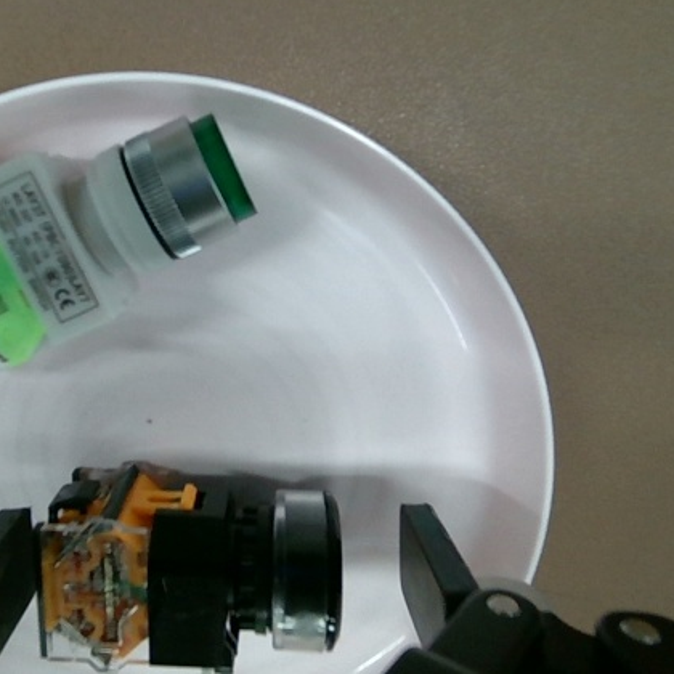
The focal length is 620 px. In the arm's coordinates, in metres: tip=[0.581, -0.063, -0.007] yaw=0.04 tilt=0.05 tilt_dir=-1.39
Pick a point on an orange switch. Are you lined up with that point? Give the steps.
Orange switch: pixel (190, 576)
Going straight down, the gripper lands at: (216, 517)
Gap right in the image ~ -0.005 m
Gap up in the image ~ 0.003 m
Image right, in the arm's axes = (cos(yaw), sin(yaw)) = (cos(0.04), sin(0.04)) = (0.999, 0.040)
Image up, in the arm's axes = (-sin(yaw), cos(yaw)) = (-0.040, 0.999)
Move = gap right * image right + gap up * image up = -0.005 * (0.999, 0.040) + 0.003 * (-0.040, 0.999) = (-0.005, 0.003) m
Goal = tip + move = (0.581, -0.063) + (-0.005, 0.003) = (0.576, -0.060) m
Length of the move = sqrt((-0.005)**2 + 0.003**2) = 0.006 m
Lined up (within 0.02 m)? 0.006 < 0.02, so yes
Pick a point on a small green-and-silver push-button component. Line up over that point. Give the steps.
Small green-and-silver push-button component: pixel (53, 255)
Going straight down, the gripper lands at: (216, 517)
Gap right in the image ~ -0.029 m
Gap up in the image ~ 0.073 m
Image right, in the arm's axes = (cos(yaw), sin(yaw)) = (cos(0.04), sin(0.04)) = (0.999, 0.040)
Image up, in the arm's axes = (-sin(yaw), cos(yaw)) = (-0.040, 0.999)
Move = gap right * image right + gap up * image up = -0.029 * (0.999, 0.040) + 0.073 * (-0.040, 0.999) = (-0.032, 0.072) m
Goal = tip + move = (0.581, -0.063) + (-0.032, 0.072) = (0.549, 0.009) m
Length of the move = sqrt((-0.032)**2 + 0.072**2) = 0.079 m
Lined up before the move (within 0.02 m)? 0.079 >= 0.02, so no
